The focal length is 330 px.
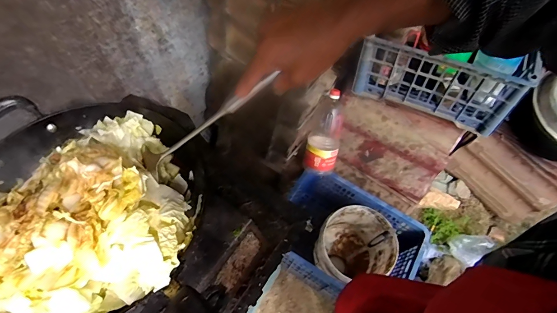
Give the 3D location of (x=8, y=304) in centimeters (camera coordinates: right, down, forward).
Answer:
(-31.1, 17.0, 37.5)

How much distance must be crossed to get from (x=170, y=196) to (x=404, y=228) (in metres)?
0.97

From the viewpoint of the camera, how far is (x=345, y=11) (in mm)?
290

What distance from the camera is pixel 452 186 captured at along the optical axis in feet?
4.85

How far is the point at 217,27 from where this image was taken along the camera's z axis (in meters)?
1.08

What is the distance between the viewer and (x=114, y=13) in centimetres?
80.4

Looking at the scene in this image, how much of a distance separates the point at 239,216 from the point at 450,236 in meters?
1.18

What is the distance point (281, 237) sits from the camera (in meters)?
0.67

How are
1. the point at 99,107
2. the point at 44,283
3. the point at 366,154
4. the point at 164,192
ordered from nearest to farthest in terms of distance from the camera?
the point at 44,283 < the point at 164,192 < the point at 99,107 < the point at 366,154

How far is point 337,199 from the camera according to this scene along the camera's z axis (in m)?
1.33

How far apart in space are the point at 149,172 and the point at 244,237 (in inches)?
8.12

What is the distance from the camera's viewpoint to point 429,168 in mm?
1071

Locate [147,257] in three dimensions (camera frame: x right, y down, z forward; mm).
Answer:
(-155, 120, 385)

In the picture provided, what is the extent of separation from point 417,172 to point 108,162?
973 mm

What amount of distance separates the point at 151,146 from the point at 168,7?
1.885 feet

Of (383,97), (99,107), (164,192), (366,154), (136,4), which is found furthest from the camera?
(366,154)

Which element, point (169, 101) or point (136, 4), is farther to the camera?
point (169, 101)

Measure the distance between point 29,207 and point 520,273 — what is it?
1.677ft

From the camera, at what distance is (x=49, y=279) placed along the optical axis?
0.38 m

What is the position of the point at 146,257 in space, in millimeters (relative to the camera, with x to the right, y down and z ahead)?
(-156, 120, 385)

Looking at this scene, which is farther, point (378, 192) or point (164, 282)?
point (378, 192)

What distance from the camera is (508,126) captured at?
4.263ft

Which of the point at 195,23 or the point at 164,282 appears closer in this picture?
the point at 164,282
